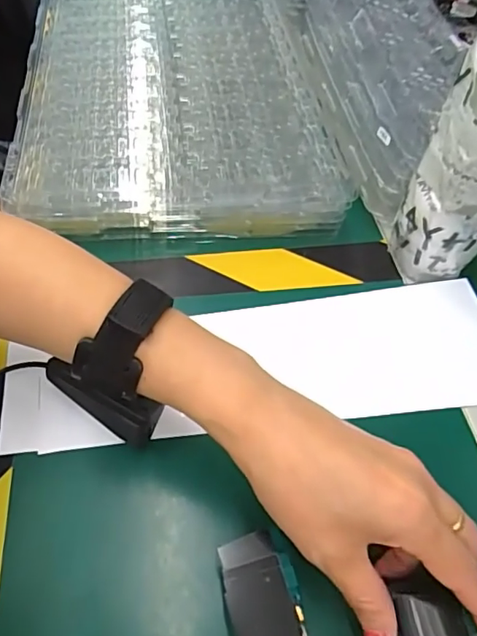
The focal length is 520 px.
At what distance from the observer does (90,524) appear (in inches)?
11.97

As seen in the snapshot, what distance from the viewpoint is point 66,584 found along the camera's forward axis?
0.948ft

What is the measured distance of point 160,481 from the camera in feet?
1.044

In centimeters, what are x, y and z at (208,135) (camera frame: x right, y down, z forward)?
(-2.7, -15.8, 42.6)

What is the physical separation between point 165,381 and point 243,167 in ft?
0.747

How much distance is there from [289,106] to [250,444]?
0.309 meters

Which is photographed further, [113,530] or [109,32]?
[109,32]

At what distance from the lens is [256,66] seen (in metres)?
0.487

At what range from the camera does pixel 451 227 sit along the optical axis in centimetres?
35.9

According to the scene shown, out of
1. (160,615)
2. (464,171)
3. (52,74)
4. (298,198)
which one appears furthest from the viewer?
(52,74)

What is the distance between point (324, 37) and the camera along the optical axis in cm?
50.0

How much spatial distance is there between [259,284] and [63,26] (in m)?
0.362

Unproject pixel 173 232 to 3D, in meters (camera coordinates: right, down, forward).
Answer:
(-0.054, -0.069, 0.402)

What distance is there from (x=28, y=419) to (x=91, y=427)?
0.041 metres

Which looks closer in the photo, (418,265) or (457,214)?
(457,214)

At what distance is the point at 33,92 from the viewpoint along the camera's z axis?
1.377 ft

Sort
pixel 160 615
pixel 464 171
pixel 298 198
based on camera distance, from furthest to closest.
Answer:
pixel 298 198, pixel 464 171, pixel 160 615

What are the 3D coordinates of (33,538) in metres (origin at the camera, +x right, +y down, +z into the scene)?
(-0.117, 0.122, 0.297)

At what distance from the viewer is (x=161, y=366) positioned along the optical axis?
24.9cm

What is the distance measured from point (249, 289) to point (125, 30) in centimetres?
32.3

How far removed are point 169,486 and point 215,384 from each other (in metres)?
0.099

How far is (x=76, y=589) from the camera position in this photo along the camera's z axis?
28.9 centimetres
